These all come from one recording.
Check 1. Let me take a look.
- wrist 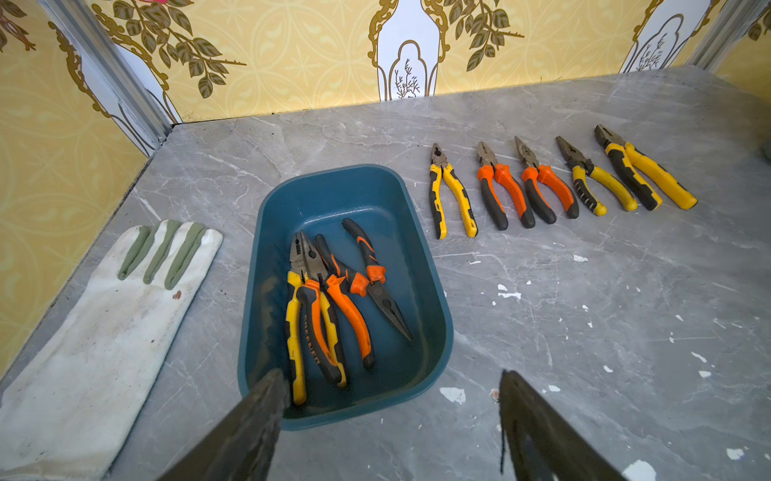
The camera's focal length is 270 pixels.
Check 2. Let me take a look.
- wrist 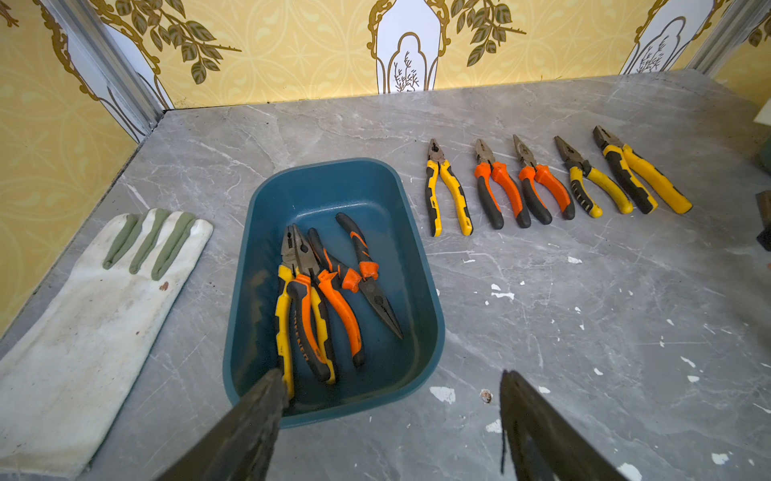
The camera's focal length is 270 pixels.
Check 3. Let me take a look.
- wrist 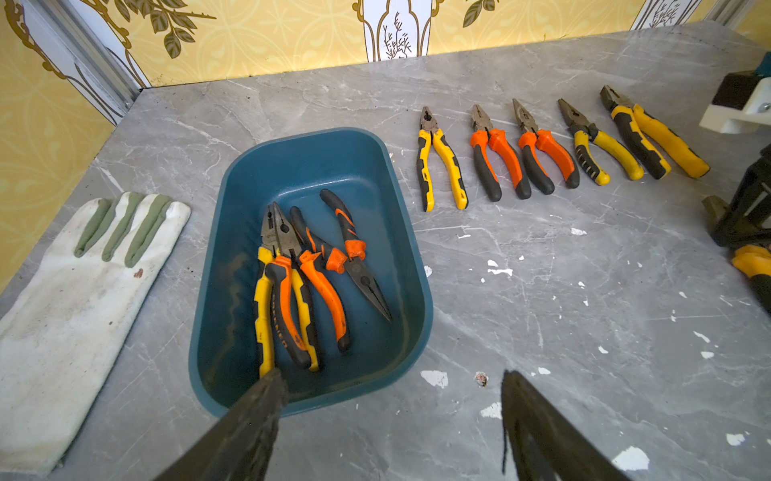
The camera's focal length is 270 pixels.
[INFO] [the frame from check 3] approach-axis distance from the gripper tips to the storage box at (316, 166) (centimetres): 25.1
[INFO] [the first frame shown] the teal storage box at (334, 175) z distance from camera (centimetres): 32.7
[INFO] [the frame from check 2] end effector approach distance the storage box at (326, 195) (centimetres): 26.4
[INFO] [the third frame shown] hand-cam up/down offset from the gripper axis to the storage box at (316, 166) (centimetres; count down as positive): -1.1
